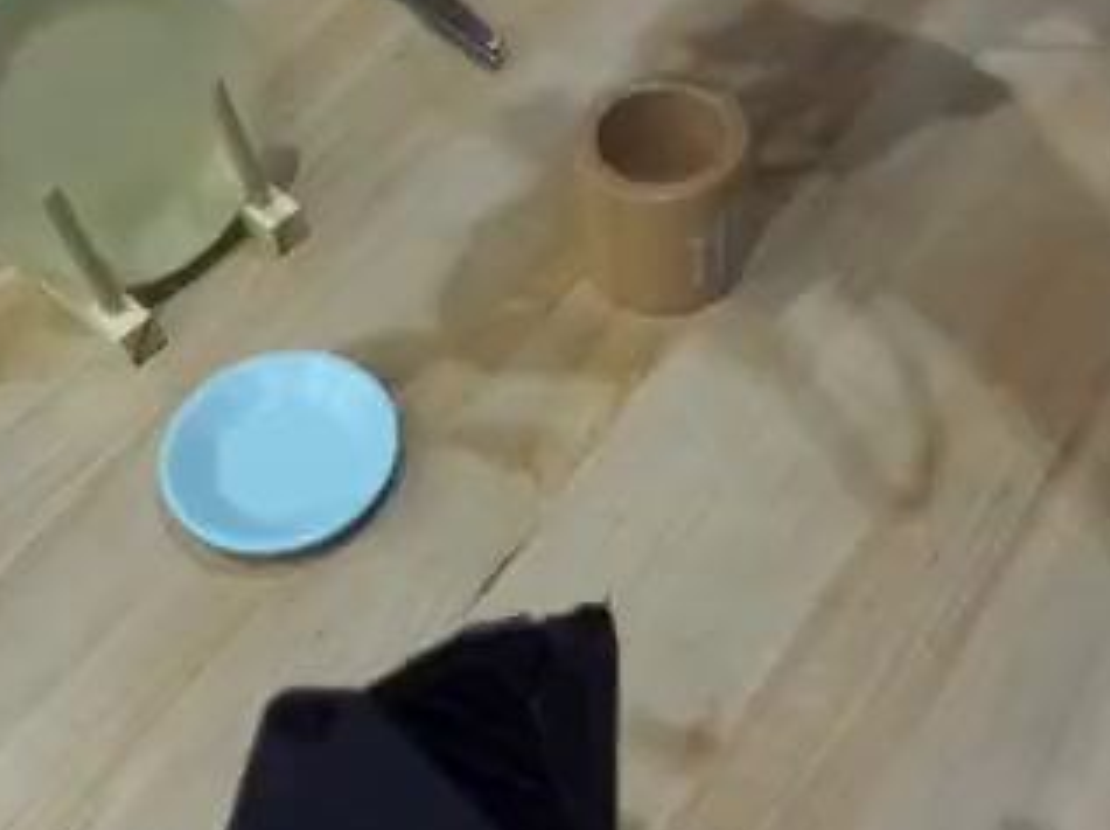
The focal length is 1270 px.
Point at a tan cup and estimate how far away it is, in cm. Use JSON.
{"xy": [667, 131], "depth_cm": 43.7}
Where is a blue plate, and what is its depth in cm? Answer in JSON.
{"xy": [285, 429], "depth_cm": 43.5}
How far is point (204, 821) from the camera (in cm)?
37.2
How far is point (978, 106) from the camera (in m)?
0.500
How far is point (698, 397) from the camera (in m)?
0.438
